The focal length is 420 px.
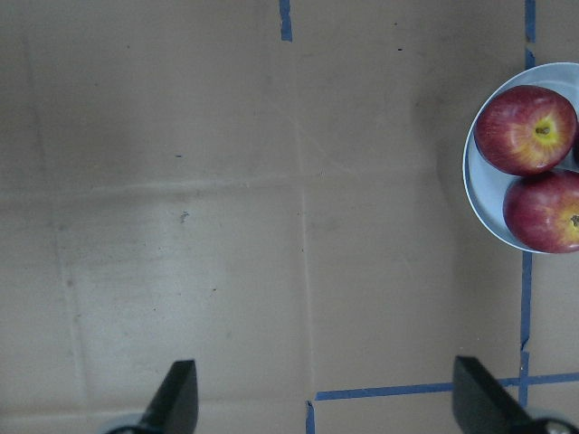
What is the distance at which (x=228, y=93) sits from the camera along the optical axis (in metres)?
0.405

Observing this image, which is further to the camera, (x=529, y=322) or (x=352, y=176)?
(x=529, y=322)

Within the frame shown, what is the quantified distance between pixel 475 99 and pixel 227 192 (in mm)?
260

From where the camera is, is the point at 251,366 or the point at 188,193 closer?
the point at 188,193

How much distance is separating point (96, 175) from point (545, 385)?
20.80 inches

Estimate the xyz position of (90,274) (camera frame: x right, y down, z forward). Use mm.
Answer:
(-205, 58, 431)

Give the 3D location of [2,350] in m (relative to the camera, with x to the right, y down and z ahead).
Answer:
(-0.306, 0.140, 0.442)

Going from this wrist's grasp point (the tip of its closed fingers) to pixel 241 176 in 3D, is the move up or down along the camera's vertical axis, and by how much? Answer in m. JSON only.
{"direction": "up", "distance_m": 0.099}

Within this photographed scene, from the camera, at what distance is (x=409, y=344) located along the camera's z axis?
0.452m

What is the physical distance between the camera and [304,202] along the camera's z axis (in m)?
0.424

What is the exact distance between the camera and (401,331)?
44.9 centimetres

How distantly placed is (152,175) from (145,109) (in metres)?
0.064

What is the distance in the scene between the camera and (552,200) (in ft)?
1.189

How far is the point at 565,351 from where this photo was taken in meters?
0.457

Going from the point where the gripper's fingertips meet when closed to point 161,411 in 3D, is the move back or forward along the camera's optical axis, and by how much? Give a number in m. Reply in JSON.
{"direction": "back", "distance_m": 0.048}

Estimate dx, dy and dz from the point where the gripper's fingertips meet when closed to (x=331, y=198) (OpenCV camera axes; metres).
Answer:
(0.029, -0.078, 0.263)

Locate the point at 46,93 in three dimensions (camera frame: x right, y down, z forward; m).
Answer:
(-0.234, -0.120, 0.402)

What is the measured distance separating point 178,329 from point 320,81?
0.292 meters

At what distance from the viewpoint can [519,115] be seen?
1.144 feet

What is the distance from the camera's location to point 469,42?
0.401 metres

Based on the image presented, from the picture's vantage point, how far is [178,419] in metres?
0.124

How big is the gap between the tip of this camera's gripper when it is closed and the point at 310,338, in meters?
0.297

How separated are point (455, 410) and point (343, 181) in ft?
0.970

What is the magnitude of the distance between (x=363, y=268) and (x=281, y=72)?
213 millimetres
